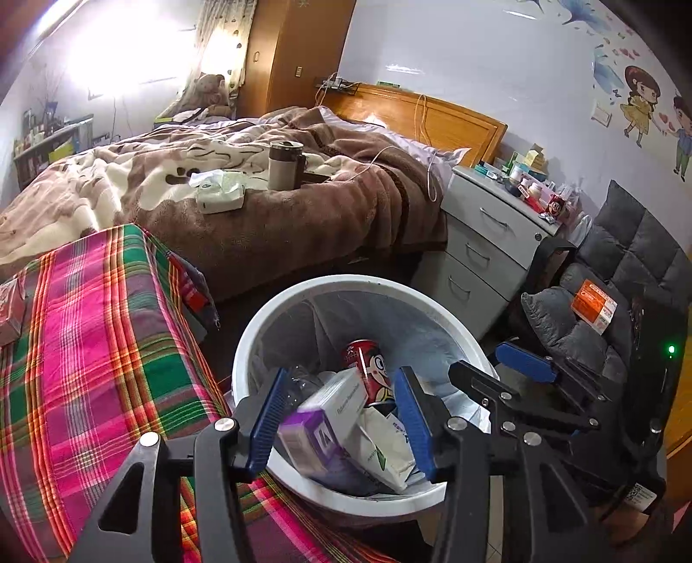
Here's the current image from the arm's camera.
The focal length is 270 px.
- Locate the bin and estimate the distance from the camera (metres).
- (260, 338), 0.23 meters
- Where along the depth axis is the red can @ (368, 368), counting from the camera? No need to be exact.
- 0.29 meters
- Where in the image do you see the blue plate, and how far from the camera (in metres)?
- I don't see a blue plate.
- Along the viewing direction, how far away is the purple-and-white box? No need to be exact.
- 0.17 meters
